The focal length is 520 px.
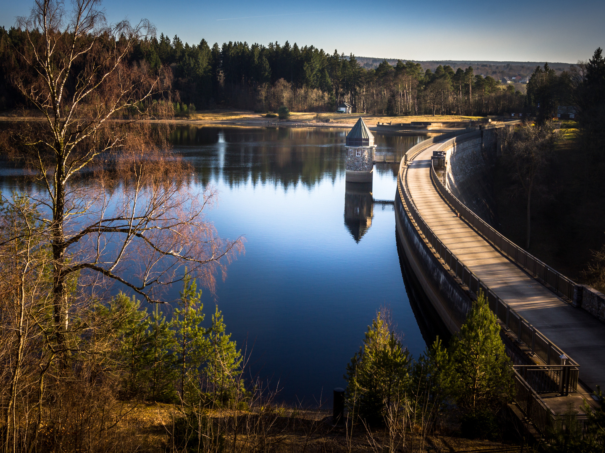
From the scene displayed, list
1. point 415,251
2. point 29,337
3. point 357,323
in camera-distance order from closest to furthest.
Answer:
point 29,337, point 357,323, point 415,251

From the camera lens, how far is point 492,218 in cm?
5553

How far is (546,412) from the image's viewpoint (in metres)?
11.2

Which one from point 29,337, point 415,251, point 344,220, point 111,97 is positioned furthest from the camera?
point 344,220

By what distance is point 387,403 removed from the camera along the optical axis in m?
13.2

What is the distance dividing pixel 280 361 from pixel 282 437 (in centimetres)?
1026

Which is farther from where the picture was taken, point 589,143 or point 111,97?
point 589,143

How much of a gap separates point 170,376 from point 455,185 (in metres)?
47.6

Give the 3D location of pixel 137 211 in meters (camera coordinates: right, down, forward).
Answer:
(-9.20, -0.85, 29.15)

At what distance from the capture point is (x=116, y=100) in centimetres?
1394

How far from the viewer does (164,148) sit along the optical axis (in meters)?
20.1

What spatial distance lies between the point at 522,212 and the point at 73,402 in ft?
176

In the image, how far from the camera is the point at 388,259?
34.9 meters

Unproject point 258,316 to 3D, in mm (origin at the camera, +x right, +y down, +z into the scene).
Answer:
(-2066, 4188, 24356)

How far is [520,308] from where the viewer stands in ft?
59.9

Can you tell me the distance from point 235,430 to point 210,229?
11783 millimetres

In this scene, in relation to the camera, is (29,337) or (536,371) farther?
(536,371)

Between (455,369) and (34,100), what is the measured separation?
12.4 meters

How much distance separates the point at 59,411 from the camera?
9.34 meters

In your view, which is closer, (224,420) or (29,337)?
(29,337)

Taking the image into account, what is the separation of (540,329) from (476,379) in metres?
5.05

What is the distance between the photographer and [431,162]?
55019mm

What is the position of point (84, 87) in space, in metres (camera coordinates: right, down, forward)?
(-5.57, -3.54, 13.37)
